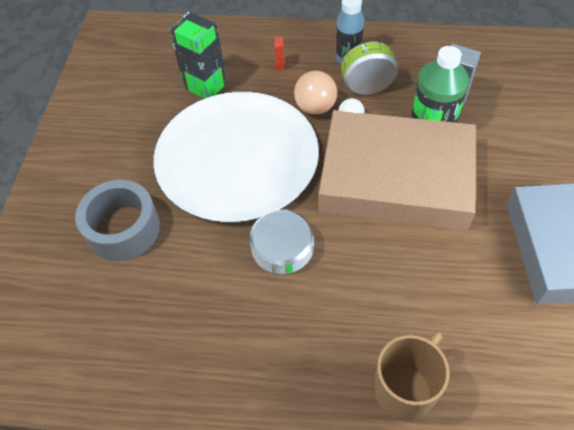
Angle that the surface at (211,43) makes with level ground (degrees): 90
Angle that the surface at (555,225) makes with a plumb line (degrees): 90
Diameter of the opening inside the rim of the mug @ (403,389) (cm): 7
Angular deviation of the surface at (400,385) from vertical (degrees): 90
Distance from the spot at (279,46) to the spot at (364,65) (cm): 15
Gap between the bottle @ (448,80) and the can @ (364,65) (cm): 5
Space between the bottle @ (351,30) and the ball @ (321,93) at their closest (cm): 7
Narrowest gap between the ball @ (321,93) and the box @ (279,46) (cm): 7
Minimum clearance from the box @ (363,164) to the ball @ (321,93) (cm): 2
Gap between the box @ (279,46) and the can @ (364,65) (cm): 10
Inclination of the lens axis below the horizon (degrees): 57
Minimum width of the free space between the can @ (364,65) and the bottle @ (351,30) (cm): 4
